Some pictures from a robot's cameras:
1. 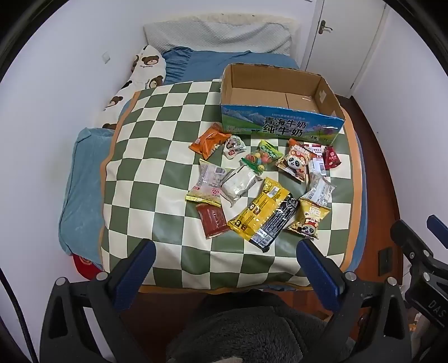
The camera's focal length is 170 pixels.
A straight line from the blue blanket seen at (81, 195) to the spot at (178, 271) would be 737 millimeters long.
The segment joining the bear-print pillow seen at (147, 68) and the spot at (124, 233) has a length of 1388 millimeters.
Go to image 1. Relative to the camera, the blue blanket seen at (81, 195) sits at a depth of 683 millimeters.
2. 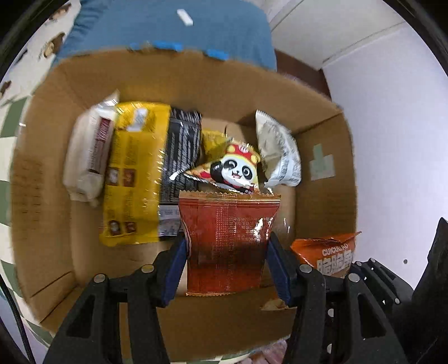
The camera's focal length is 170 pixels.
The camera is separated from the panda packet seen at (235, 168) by 162 millimeters.
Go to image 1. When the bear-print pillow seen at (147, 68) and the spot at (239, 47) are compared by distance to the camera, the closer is the bear-print pillow seen at (147, 68).
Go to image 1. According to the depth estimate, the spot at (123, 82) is 1075 millimeters from the camera.
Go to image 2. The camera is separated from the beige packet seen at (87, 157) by 121 millimeters.
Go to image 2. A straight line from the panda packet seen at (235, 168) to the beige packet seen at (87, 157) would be 145 millimeters long.
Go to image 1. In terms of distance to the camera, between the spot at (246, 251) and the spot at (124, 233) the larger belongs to the spot at (124, 233).
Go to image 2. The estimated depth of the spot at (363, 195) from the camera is 1283 millimeters.
